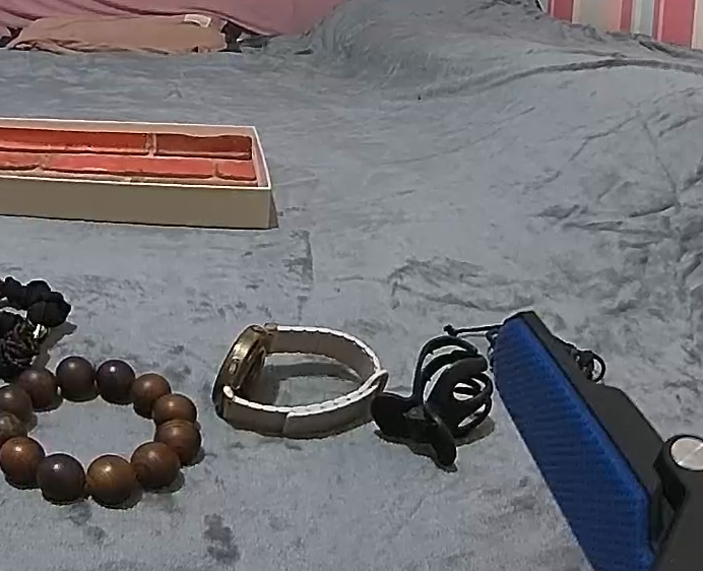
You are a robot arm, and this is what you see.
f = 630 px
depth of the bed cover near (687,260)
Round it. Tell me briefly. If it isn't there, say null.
Roughly 44 centimeters from the viewpoint.

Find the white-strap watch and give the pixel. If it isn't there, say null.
(300,380)

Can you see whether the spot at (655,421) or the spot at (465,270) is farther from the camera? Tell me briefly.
The spot at (465,270) is farther.

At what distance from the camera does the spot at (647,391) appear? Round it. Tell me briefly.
33 centimeters or so.

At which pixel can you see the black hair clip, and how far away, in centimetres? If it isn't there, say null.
(440,396), 27 centimeters

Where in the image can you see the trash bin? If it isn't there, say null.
null

